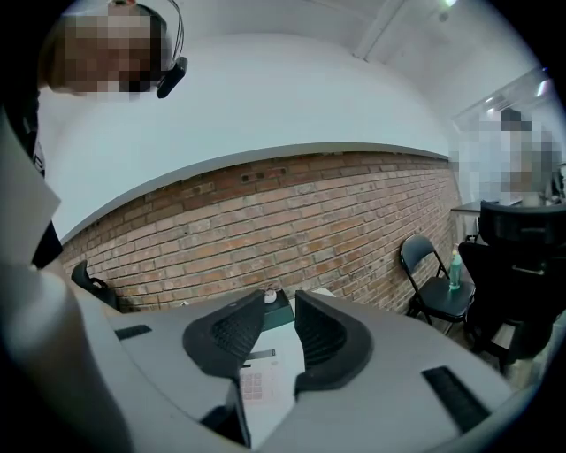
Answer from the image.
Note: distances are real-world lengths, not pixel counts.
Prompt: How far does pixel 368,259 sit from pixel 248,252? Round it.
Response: Estimated: 0.69 m.

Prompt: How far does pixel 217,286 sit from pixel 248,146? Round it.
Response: Estimated: 0.65 m.

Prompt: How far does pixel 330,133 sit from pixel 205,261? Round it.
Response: Estimated: 0.88 m.

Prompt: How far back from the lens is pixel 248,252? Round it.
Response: Its depth is about 0.61 m.

